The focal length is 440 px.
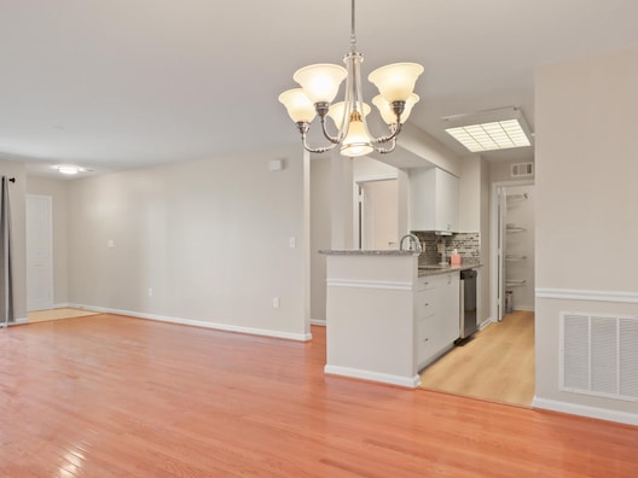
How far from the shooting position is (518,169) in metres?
6.54

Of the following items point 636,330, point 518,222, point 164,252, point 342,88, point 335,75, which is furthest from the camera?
point 518,222

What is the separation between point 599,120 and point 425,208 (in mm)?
2599

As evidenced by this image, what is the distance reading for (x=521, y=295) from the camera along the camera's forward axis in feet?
26.1

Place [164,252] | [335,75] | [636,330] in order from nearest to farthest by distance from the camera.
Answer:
[335,75]
[636,330]
[164,252]

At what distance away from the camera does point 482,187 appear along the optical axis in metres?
6.35

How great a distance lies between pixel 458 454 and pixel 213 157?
4.92m

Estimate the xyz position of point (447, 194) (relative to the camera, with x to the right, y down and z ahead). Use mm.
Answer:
(1650, -561, 5790)

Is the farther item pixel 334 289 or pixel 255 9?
pixel 334 289

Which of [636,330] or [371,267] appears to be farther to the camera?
[371,267]

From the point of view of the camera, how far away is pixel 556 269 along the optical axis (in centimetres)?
309

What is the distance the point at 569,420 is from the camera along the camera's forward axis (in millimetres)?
2875

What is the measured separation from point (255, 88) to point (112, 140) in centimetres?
250

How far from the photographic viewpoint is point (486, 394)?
335cm

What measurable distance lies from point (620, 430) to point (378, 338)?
168 cm

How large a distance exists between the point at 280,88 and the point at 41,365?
135 inches

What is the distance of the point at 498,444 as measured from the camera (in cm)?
250

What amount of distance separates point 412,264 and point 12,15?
304 centimetres

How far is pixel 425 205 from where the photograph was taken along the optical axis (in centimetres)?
550

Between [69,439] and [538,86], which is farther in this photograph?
[538,86]

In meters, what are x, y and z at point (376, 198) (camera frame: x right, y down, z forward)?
(0.89, -0.63, 6.98)

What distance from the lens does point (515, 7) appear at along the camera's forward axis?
2.42 m

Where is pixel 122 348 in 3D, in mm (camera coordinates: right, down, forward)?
(-2209, 1230, 4813)
